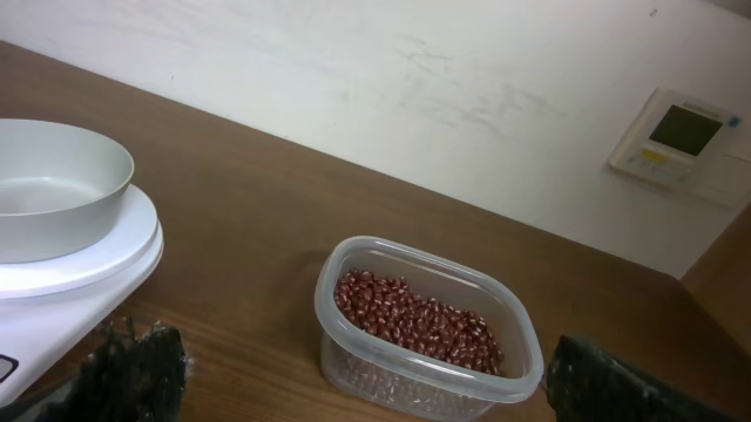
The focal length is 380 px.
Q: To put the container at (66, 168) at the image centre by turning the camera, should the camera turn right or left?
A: Left
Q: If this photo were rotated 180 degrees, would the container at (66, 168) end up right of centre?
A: Yes
